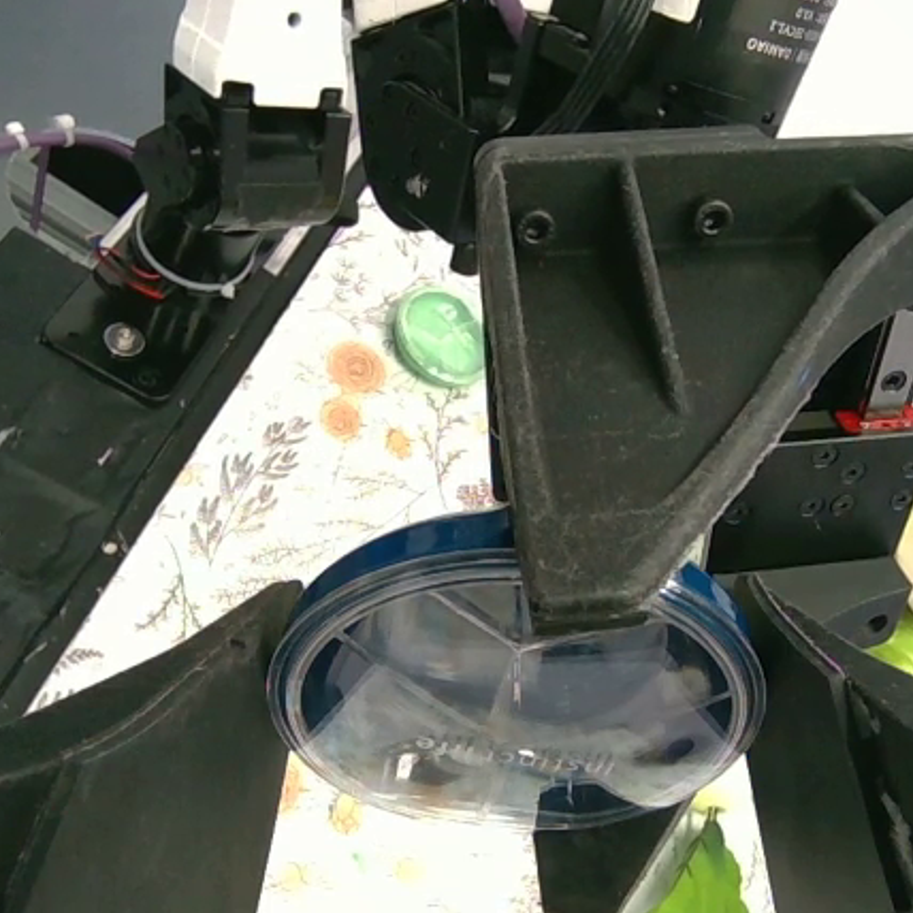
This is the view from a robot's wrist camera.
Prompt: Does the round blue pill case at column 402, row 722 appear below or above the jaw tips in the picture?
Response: below

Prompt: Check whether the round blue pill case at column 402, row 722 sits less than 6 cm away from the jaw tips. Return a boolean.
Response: true

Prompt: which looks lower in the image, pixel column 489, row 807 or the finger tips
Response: pixel column 489, row 807

